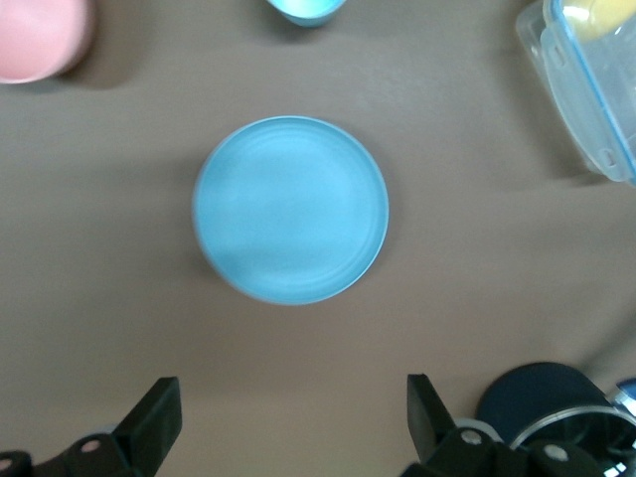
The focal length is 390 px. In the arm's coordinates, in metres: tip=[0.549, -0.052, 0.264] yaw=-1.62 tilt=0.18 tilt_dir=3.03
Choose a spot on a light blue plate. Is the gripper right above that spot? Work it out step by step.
Light blue plate: pixel (290, 203)
Going straight down, the gripper lands at: (310, 223)
Gap right in the image ≈ -0.021 m
Gap up in the image ≈ 0.022 m
Image right, in the arm's axes = (cos(yaw), sin(yaw)) = (cos(-1.62), sin(-1.62)) = (-0.049, -0.999)
Image up, in the arm's axes = (-sin(yaw), cos(yaw)) = (0.999, -0.049)
Move = gap right × image right + gap up × image up = -0.021 × (-0.049, -0.999) + 0.022 × (0.999, -0.049) = (0.023, 0.020) m
Target = tip + move = (0.549, -0.052) + (0.023, 0.020) = (0.572, -0.032) m
Distance to move = √(0.023² + 0.020²) = 0.030 m
Lined up (within 0.02 m)? 0.030 ≥ 0.02, so no
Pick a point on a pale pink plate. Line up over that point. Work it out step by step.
Pale pink plate: pixel (45, 34)
Going straight down, the gripper lands at: (310, 223)
Gap right in the image ≈ -0.247 m
Gap up in the image ≈ 0.187 m
Image right, in the arm's axes = (cos(yaw), sin(yaw)) = (cos(-1.62), sin(-1.62)) = (-0.049, -0.999)
Image up, in the arm's axes = (-sin(yaw), cos(yaw)) = (0.999, -0.049)
Move = gap right × image right + gap up × image up = -0.247 × (-0.049, -0.999) + 0.187 × (0.999, -0.049) = (0.199, 0.238) m
Target = tip + move = (0.549, -0.052) + (0.199, 0.238) = (0.748, 0.186) m
Distance to move = √(0.199² + 0.238²) = 0.310 m
Lined up already (within 0.02 m)? 0.310 ≥ 0.02, so no
